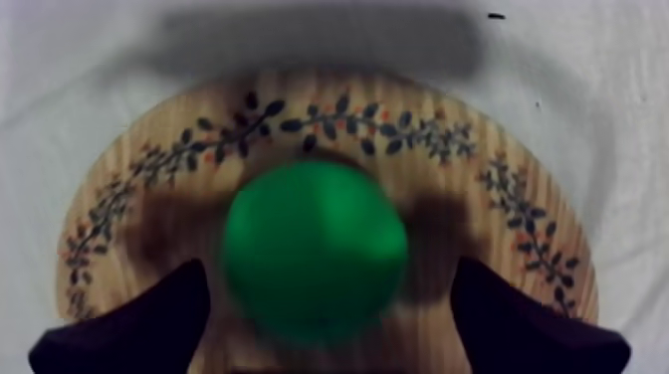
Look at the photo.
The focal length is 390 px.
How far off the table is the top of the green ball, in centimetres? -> about 5.7 centimeters
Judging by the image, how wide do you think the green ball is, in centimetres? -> about 6.0 centimeters
